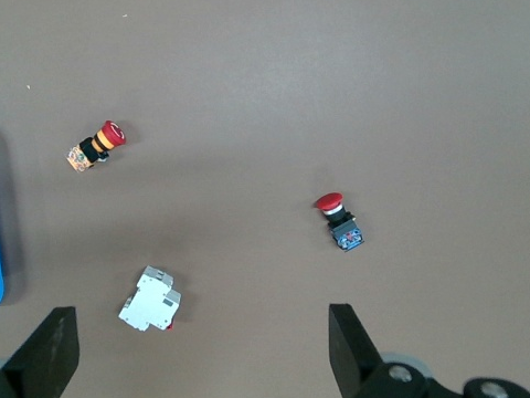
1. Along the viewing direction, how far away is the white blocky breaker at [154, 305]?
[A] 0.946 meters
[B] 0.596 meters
[B] 0.596 meters
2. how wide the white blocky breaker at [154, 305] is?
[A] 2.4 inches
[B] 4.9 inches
[A] 2.4 inches
